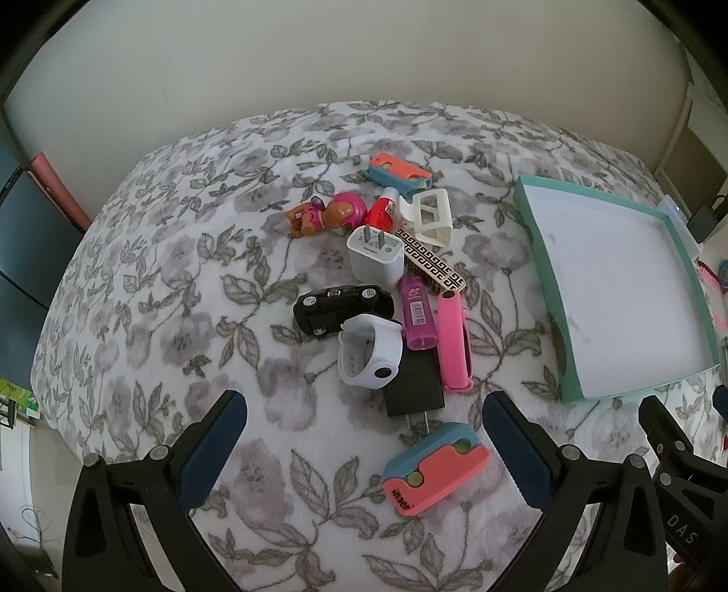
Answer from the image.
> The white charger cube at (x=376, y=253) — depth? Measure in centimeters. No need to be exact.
Approximately 20 centimeters.
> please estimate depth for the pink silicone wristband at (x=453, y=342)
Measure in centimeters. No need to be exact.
Approximately 16 centimeters.
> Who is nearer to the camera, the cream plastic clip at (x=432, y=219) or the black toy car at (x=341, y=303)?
The black toy car.
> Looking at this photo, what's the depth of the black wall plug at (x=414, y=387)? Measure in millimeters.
Approximately 169 millimeters.
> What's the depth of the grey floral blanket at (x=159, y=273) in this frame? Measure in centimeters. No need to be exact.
Approximately 28 centimeters.
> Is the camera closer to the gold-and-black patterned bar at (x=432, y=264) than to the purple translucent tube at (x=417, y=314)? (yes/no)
No.
